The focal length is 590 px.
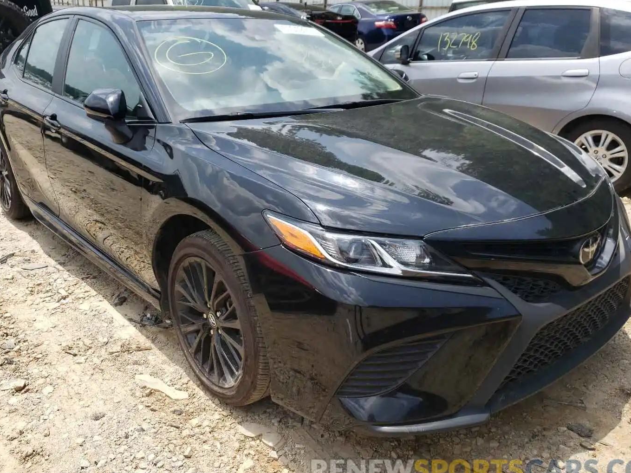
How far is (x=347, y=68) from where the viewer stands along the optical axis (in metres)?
3.42

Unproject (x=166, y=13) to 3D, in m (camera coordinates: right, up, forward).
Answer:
(-0.83, 1.25, 3.27)

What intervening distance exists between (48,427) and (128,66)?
1720 mm

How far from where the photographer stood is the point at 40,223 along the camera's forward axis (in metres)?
4.48

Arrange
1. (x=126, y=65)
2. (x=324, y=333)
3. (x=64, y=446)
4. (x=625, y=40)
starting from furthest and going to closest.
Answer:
1. (x=625, y=40)
2. (x=126, y=65)
3. (x=64, y=446)
4. (x=324, y=333)

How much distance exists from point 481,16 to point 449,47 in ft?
1.38

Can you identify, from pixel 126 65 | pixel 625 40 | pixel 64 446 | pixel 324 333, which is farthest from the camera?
pixel 625 40

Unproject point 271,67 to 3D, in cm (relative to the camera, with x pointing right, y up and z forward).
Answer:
(-23, 89, 308)

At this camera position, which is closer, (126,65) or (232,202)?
(232,202)

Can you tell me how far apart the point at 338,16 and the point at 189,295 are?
14213 millimetres

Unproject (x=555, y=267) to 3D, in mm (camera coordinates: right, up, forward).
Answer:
(824, -105, 2016)

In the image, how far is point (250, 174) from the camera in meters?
2.23

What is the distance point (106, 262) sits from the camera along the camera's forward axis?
3244 millimetres

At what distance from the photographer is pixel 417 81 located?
20.1ft

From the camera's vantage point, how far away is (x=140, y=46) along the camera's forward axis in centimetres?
292

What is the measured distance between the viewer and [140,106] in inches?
110

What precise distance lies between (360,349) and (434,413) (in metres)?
0.34

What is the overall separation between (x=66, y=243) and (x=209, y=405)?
202cm

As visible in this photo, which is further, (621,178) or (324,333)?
(621,178)

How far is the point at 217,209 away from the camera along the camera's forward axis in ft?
7.39

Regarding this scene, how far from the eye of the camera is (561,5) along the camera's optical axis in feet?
17.3

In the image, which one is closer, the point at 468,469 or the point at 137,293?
the point at 468,469

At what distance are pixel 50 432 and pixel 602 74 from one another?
4.77 m
